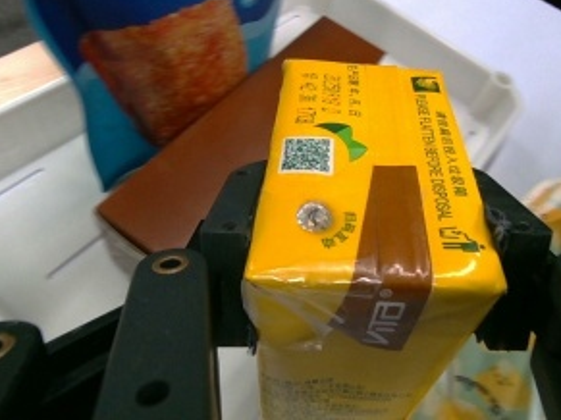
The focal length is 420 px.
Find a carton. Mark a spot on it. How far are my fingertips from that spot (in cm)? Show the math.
Where the fingertips would meet: pixel (349, 196), depth ≈ 11.2 cm
Carton: pixel (367, 237), depth ≈ 7.0 cm
Ahead = object depth − fingertip depth = 7.0 − 11.2 = -4.2 cm
Right of the fingertips ≈ -0.1 cm
Down from the fingertips ≈ 0.6 cm
Straight-line distance = √(ahead² + right² + down²) = √((-4.2)² + (-0.1)² + 0.6²) = 4.2 cm
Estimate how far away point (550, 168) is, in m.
0.32
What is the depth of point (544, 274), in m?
0.07
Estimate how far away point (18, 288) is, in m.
0.20
